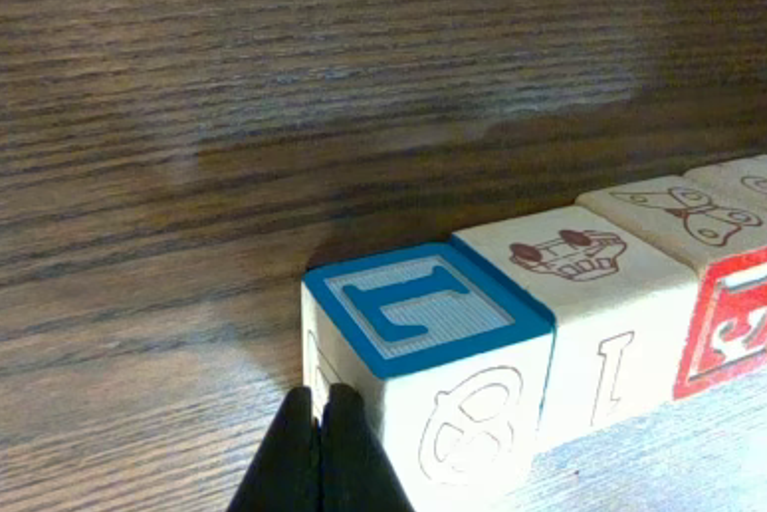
A gripper closing on the blue-topped pale cube seen at (425, 336) needs an opening of about 4 cm.
The image puts the pale beige block seen at (613, 288) at a depth of 10 cm.
